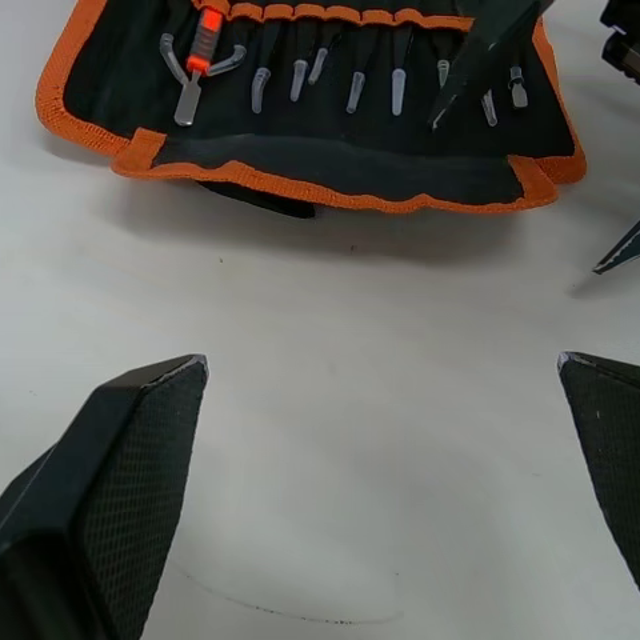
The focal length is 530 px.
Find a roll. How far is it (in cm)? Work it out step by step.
Location: (315, 120)
Endpoints: (36, 108), (564, 108)
Size in pixels = 564 - 36 = 528 px
True size ≈ 22.0 cm
Distance from the camera = focal length * true size / size in pixels = 530 * 22.0 / 528 = 22.1 cm
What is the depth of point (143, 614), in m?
0.07
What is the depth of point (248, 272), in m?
0.18
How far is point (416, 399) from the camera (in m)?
0.16
